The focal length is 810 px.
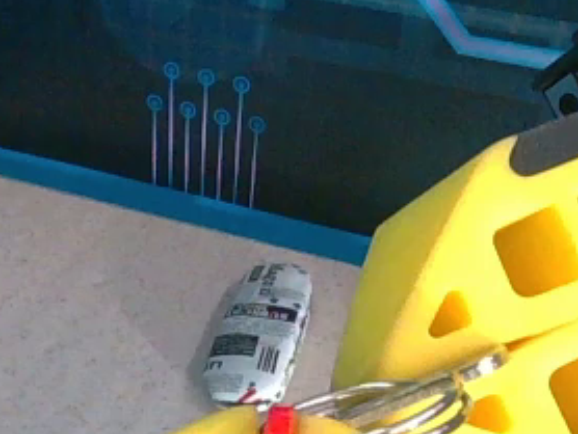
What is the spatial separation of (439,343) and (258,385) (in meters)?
0.49

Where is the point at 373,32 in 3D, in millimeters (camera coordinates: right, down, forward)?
(74, -163, 705)

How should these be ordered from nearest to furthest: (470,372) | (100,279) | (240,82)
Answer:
(470,372), (100,279), (240,82)

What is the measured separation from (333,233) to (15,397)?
13.89 inches

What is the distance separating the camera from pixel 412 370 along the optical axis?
10.0 cm

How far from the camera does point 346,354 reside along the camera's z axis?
114mm

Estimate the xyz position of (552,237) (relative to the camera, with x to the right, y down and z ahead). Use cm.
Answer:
(3.4, 0.3, 10.7)

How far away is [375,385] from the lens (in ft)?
0.33

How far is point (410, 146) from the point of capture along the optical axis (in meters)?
0.75

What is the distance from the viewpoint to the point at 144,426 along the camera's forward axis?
0.58 meters

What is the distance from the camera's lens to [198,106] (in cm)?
79.9

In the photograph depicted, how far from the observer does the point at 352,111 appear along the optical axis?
749 mm

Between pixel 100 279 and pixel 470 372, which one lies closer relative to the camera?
pixel 470 372

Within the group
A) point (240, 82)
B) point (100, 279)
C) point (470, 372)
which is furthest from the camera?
point (240, 82)

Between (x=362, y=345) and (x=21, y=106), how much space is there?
2.720 ft

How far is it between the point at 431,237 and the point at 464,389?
2.0cm

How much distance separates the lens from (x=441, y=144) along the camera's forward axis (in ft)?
2.43

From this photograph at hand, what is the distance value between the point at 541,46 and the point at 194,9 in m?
0.31

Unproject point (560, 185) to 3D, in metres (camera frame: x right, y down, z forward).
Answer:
(0.035, -0.004, 0.106)

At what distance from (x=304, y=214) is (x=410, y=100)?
0.17m

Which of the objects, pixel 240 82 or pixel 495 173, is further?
pixel 240 82

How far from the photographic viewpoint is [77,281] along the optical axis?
0.71m
